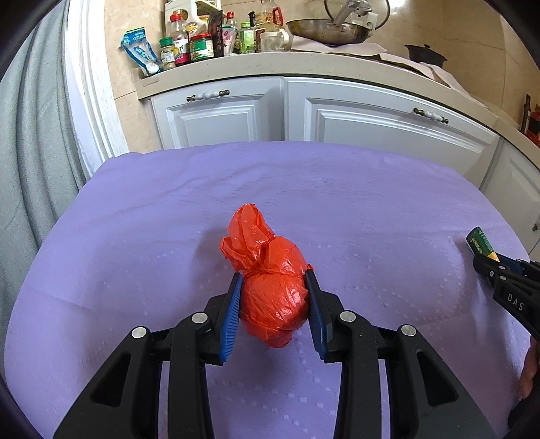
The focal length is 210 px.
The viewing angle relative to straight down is 46°.
